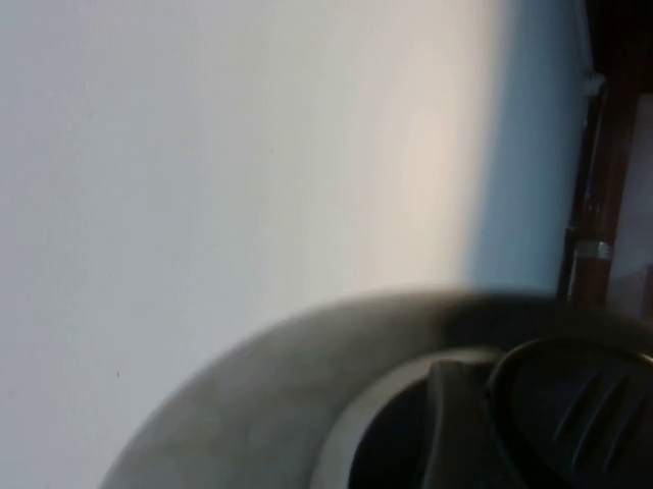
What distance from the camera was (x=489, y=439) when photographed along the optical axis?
8.3 centimetres

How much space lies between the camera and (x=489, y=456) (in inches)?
3.11

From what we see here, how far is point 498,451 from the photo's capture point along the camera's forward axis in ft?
0.265

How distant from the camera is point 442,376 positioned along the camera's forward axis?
0.104m

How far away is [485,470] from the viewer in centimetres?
7.6
